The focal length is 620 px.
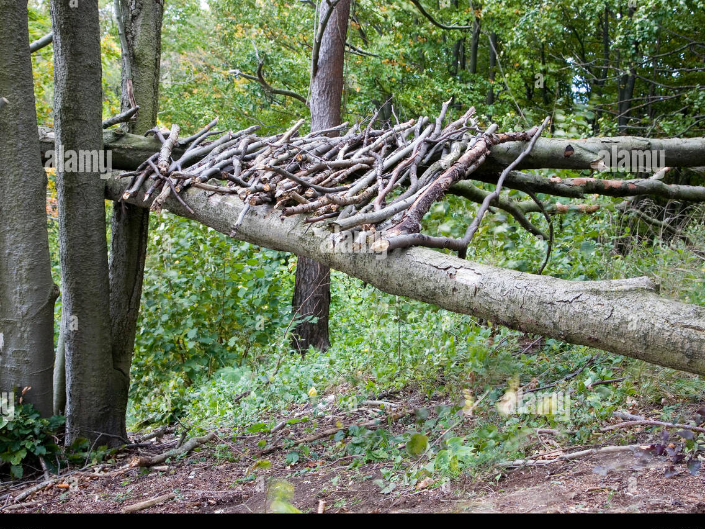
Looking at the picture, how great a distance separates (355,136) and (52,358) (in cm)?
294

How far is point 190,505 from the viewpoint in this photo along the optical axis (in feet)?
11.8

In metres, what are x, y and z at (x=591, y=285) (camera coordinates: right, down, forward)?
(0.96, 0.09, 2.48)

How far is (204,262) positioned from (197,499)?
4706 mm

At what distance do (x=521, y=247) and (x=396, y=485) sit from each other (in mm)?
3235

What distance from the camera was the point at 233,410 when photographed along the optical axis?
6.04m

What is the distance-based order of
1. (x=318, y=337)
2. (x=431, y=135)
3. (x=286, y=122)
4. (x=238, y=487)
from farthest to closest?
(x=286, y=122), (x=318, y=337), (x=431, y=135), (x=238, y=487)

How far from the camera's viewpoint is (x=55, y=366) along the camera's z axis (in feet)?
18.4

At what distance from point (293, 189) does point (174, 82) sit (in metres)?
18.6

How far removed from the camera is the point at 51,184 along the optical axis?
14569 millimetres

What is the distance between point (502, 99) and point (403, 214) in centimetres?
1644

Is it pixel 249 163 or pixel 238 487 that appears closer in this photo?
pixel 238 487

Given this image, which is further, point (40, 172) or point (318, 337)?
point (318, 337)

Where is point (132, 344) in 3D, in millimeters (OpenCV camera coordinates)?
(-1923, 697, 5390)

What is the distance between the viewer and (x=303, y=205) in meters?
3.63

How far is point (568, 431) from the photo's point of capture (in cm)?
372

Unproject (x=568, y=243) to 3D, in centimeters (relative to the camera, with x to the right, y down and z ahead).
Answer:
(213, -21, 609)

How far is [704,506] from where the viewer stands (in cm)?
253

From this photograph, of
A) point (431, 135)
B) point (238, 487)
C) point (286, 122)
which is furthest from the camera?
point (286, 122)

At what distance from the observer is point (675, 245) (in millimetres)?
5918

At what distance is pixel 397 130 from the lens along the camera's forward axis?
4.89 metres

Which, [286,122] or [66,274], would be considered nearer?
[66,274]

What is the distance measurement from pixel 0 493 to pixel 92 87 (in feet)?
9.98
